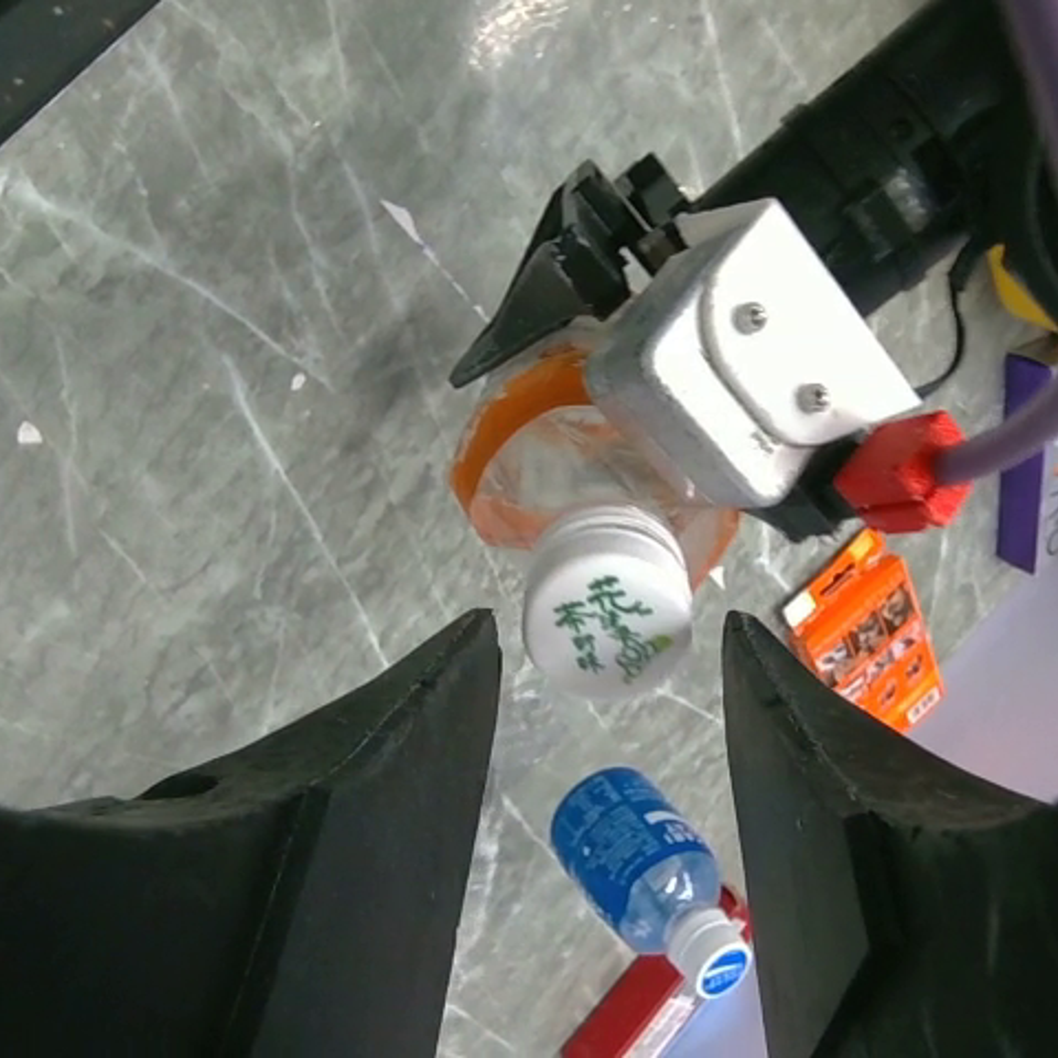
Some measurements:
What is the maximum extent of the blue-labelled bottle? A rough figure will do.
12 centimeters
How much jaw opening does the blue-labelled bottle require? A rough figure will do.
6 centimeters
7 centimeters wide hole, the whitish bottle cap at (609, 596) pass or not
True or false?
true
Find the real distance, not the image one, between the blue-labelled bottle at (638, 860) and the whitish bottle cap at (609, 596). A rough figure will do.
29 centimeters
